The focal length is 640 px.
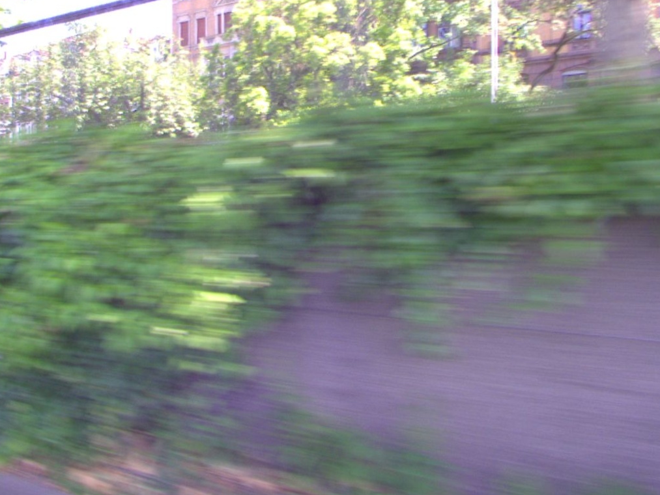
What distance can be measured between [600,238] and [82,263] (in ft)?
7.39

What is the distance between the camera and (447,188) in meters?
2.82

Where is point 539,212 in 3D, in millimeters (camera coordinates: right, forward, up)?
(772, 2496, 131)

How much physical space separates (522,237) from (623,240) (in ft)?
1.24

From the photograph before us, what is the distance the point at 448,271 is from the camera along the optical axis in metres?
2.88

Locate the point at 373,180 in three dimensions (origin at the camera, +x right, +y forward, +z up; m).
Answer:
(0.18, 2.75, 0.28)

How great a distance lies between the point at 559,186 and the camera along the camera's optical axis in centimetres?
248

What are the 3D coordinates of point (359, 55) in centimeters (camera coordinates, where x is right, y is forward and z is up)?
(14, 318, 92)

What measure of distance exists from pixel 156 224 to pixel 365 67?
1.30 m

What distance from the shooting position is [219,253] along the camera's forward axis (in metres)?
2.74

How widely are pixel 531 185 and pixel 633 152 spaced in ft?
1.17

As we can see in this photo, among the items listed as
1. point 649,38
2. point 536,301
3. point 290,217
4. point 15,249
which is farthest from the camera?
point 649,38

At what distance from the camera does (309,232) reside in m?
3.04

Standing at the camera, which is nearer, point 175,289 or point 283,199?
point 283,199

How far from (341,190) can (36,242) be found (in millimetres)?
1675

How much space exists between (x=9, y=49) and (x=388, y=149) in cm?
314

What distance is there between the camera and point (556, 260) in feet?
8.96

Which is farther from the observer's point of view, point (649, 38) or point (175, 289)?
point (649, 38)

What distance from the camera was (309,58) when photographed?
3346mm

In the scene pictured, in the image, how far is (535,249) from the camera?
8.94 feet

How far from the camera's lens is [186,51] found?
11.7 ft

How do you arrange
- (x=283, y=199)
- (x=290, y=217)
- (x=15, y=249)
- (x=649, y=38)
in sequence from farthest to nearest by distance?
1. (x=649, y=38)
2. (x=15, y=249)
3. (x=290, y=217)
4. (x=283, y=199)

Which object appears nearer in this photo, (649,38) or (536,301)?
(536,301)
